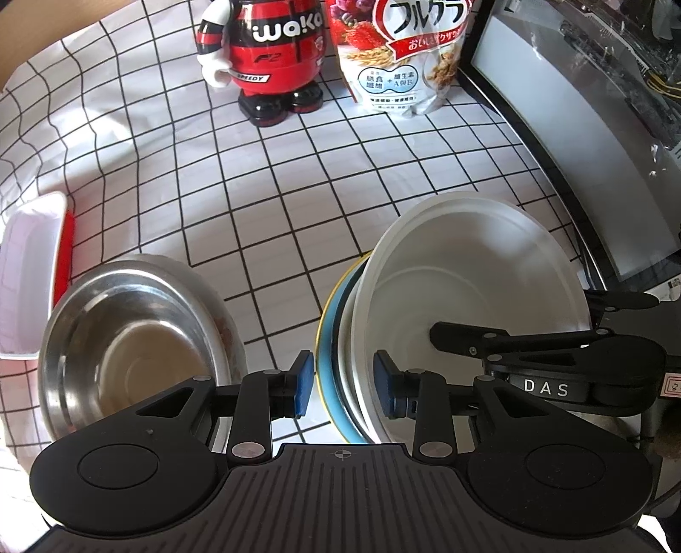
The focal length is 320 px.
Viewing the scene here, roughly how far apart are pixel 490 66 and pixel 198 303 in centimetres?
41.3

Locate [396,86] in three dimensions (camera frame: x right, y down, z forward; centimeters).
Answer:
(5.5, -19.2, 27.6)

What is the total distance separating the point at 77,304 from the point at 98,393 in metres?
0.078

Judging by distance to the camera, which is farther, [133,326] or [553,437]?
[133,326]

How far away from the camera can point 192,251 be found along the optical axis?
261 mm

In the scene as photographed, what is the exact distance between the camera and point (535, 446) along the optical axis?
0.177ft

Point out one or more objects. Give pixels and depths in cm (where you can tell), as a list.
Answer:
- cereal bag (404, 55): 24.4 cm
- red-and-white rectangular container (30, 277)
- white bowl (468, 272): 18.8 cm
- checked cloth (255, 179): 28.8 cm
- dark-framed panel (574, 149): 24.5 cm
- steel bowl (127, 353): 21.6 cm

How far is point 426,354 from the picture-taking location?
18.9cm

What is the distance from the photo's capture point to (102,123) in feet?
0.788

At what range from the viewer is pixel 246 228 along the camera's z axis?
0.889ft

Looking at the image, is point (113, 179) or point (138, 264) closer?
point (138, 264)

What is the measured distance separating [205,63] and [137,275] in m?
0.185

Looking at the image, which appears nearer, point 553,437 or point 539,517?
point 539,517

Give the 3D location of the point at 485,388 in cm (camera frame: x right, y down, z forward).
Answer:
(4.3, 3.3, 8.4)

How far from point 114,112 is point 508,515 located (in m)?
0.404

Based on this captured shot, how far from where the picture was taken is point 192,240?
26.4cm

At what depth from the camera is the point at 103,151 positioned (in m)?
0.257

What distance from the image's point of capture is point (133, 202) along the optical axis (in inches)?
10.78
